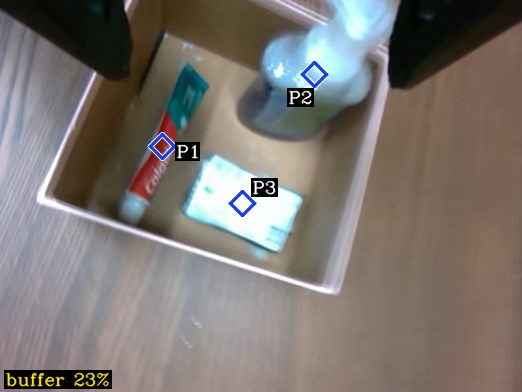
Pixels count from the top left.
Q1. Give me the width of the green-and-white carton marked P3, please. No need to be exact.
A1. About 5 cm.

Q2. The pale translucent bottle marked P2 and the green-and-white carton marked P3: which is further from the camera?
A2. The green-and-white carton.

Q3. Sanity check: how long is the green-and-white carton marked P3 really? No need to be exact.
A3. About 9 cm.

